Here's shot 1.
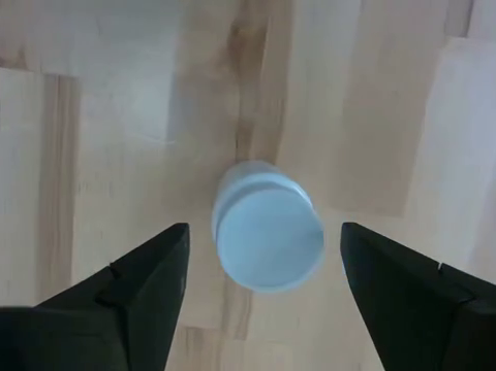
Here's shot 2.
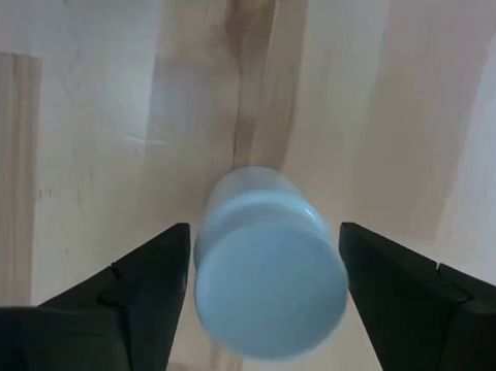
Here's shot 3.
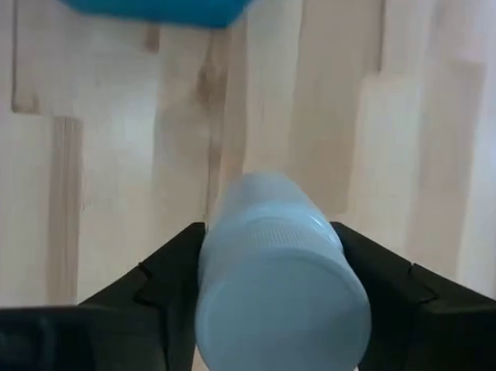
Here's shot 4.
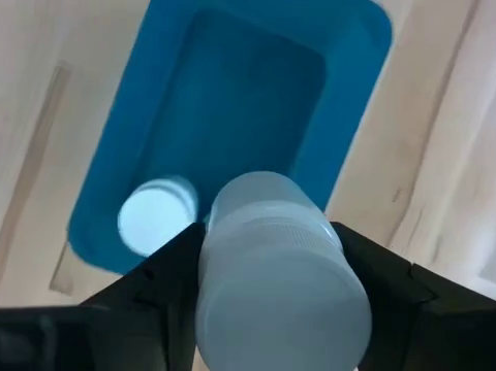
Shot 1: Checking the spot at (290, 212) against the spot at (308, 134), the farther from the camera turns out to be the spot at (308, 134).
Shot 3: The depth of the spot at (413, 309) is 6 centimeters.
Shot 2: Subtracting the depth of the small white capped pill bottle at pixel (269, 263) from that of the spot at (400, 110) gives 6 centimeters.
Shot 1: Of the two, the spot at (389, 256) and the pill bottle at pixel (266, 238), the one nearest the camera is the spot at (389, 256).
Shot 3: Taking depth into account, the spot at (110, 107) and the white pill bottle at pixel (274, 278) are 18 centimeters apart.
